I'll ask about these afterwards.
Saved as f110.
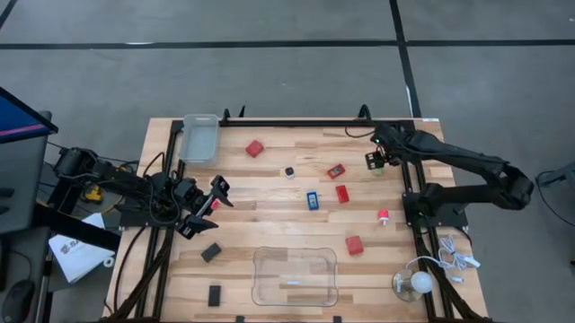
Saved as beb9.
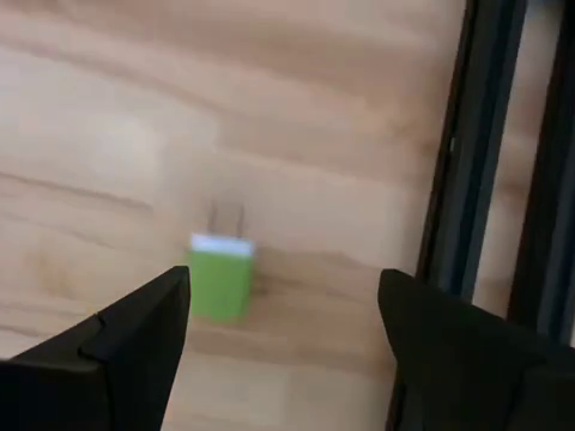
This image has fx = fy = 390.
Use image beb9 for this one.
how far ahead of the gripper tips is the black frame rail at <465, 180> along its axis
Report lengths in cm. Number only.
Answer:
9.2
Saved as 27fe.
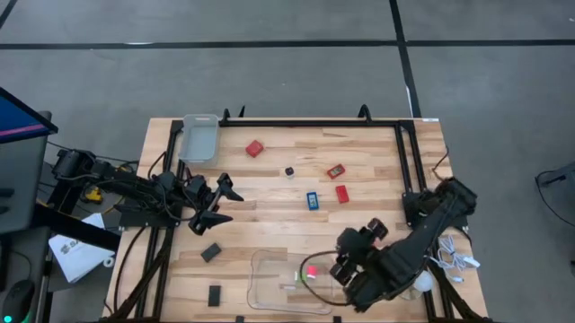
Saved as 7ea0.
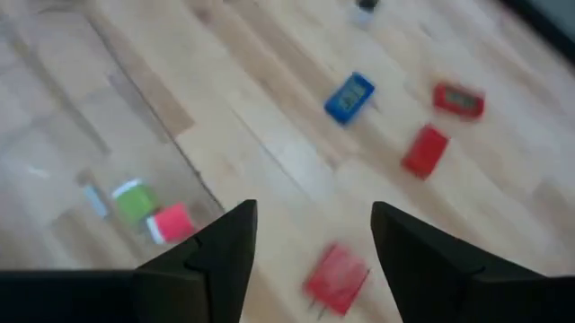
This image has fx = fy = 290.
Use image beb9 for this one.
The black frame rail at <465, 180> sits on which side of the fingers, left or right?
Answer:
right
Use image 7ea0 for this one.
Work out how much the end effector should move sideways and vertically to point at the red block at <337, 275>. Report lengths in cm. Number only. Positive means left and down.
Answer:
(-3.9, 14.9)
